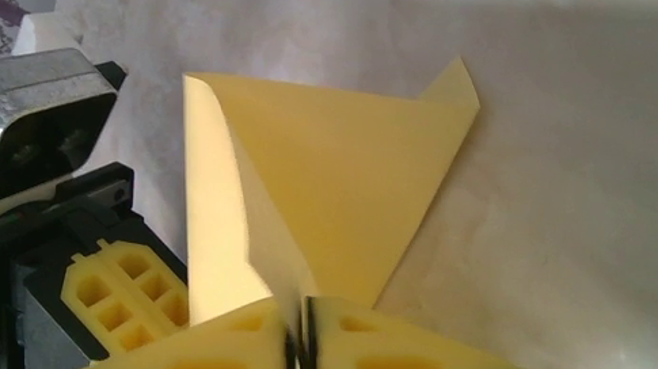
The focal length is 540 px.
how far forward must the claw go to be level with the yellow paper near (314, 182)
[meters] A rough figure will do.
0.04
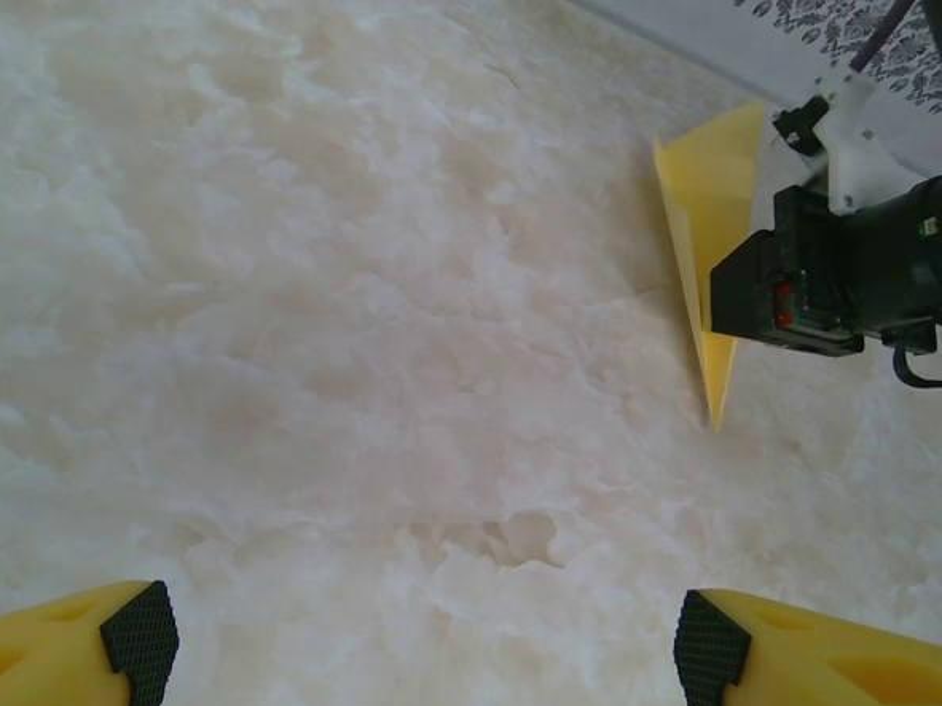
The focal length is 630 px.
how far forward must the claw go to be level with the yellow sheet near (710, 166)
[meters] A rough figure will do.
0.37
